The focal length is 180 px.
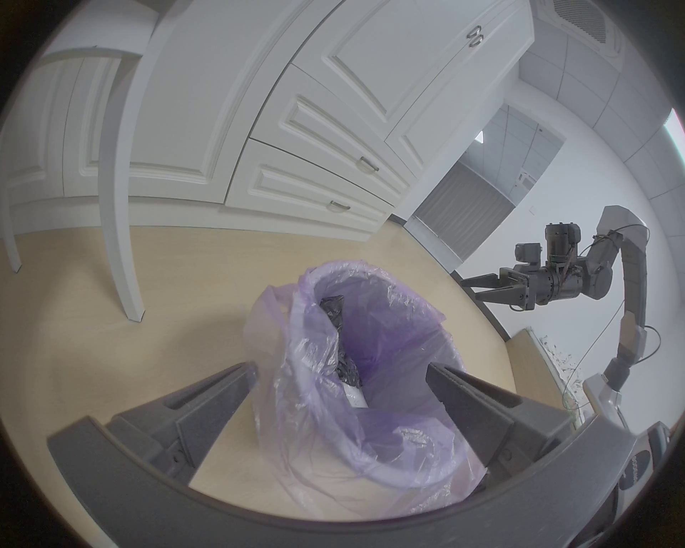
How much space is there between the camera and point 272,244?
22.16 inches

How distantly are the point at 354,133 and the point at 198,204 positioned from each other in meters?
0.47

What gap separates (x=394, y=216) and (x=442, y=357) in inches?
89.64

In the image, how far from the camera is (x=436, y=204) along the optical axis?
5.10m

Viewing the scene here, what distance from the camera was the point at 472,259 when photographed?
208.9 centimetres

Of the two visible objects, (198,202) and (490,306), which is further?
(490,306)

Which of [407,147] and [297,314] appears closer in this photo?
[297,314]

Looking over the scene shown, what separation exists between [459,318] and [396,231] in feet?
3.76

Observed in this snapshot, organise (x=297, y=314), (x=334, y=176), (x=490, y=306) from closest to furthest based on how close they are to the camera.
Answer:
(x=297, y=314)
(x=334, y=176)
(x=490, y=306)

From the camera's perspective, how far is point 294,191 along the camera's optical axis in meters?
0.52

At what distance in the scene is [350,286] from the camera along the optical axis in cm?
22.5

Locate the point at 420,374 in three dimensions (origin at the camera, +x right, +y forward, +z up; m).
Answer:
(0.108, 0.227, -0.138)

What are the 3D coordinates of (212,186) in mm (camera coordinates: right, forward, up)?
(-307, 355, 209)

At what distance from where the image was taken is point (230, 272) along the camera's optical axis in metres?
0.40

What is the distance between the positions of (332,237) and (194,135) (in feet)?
2.14

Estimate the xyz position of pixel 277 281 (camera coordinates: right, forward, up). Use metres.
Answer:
(-0.169, 0.468, -0.017)

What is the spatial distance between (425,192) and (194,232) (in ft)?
8.19

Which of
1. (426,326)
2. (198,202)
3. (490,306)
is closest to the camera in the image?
(426,326)

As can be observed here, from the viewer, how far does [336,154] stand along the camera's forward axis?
0.49 meters

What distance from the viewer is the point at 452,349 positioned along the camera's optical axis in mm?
216

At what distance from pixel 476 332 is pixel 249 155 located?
5.247 ft

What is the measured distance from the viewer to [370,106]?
0.40 metres

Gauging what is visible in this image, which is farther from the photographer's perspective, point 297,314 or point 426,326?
point 426,326
